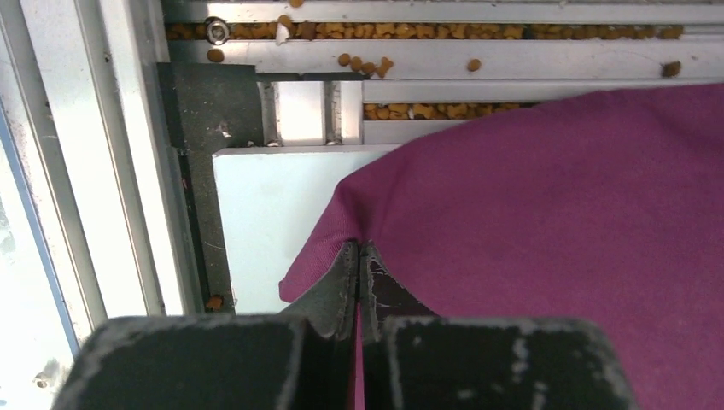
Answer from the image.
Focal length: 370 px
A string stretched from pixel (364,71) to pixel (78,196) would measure 0.153 m.
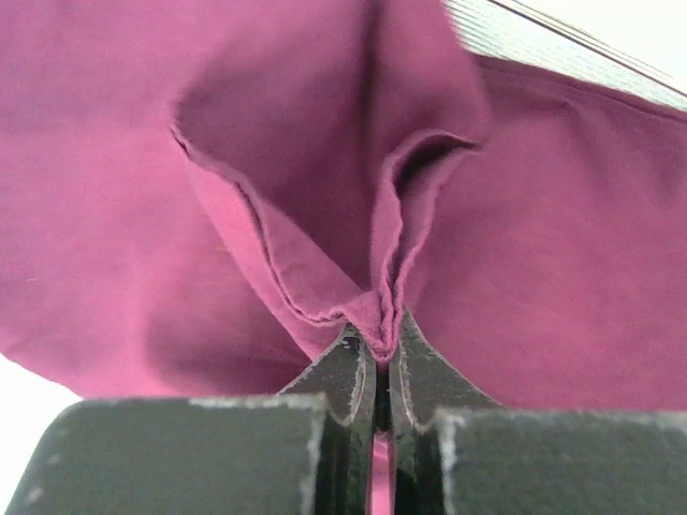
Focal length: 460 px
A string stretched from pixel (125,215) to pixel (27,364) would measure 0.110 m.
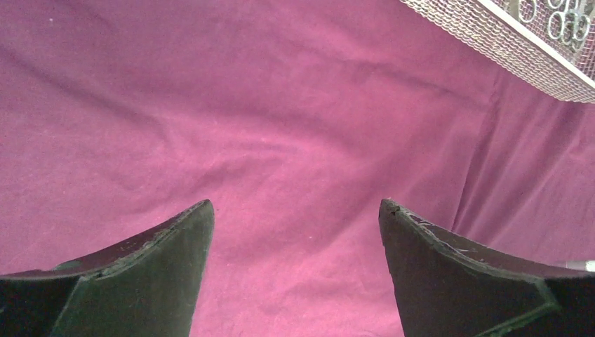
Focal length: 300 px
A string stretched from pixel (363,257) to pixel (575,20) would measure 0.395 m.
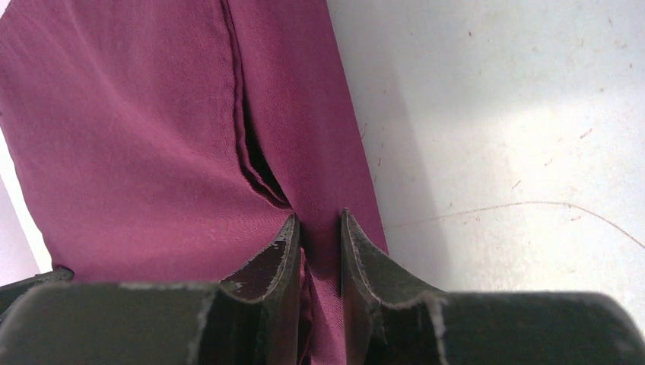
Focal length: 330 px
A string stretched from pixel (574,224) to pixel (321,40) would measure 0.147 m.
